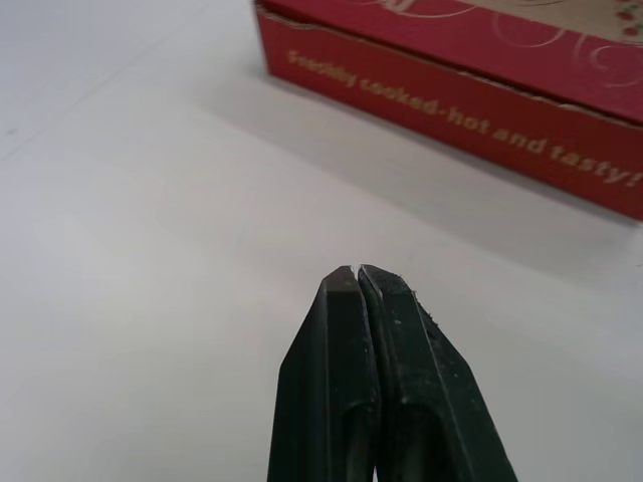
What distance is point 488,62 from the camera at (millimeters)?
That's 164 millimeters.
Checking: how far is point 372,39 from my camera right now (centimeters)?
18.5 centimeters, roughly.
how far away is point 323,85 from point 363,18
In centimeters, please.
The distance is about 4.7 centimeters.
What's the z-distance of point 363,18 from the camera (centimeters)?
That's 18.9 centimeters.
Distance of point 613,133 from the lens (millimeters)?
The depth is 148 millimeters.
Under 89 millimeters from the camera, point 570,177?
No
